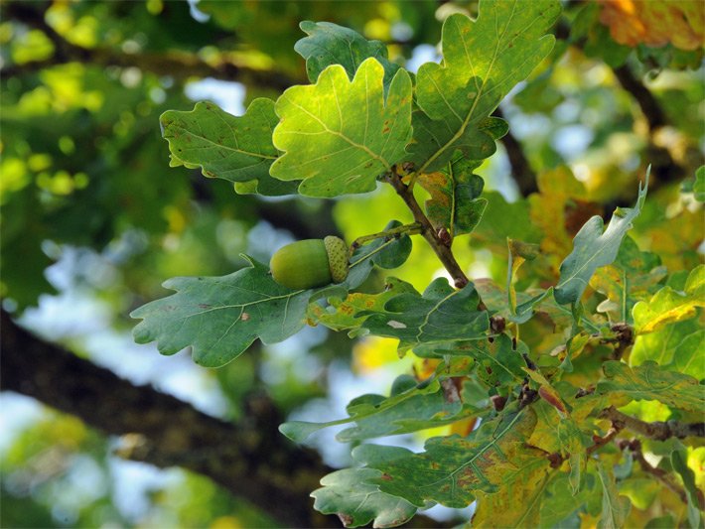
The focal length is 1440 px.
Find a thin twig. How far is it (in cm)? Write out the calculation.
Pixel: (429, 231)
Edges: (391, 173), (464, 286)
Apparent span = sqrt((464 - 391)**2 + (286 - 173)**2) = 135 px
Real span ~ 4.8 cm
Distance from the camera = focal length * real span / apparent span = 1440 * 4.8 / 135 = 51.2 cm
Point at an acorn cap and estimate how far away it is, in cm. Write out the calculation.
Pixel: (337, 258)
Edges: (332, 235), (341, 282)
Apparent span = sqrt((341 - 332)**2 + (282 - 235)**2) = 48 px
Real span ~ 1.7 cm
Distance from the camera = focal length * real span / apparent span = 1440 * 1.7 / 48 = 51.0 cm
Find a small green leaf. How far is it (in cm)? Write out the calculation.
Pixel: (388, 413)
Edges: (281, 431), (472, 407)
Apparent span = sqrt((472 - 281)**2 + (431 - 407)**2) = 193 px
Real span ~ 7.6 cm
Distance from the camera = focal length * real span / apparent span = 1440 * 7.6 / 193 = 56.7 cm
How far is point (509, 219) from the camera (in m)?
0.691
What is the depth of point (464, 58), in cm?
51.3
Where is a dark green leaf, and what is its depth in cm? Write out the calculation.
Pixel: (340, 50)
Edges: (298, 41), (399, 66)
Apparent span = sqrt((399 - 298)**2 + (66 - 41)**2) = 104 px
Real span ~ 3.9 cm
Distance from the camera = focal length * real span / apparent span = 1440 * 3.9 / 104 = 54.0 cm
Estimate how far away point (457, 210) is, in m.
0.535
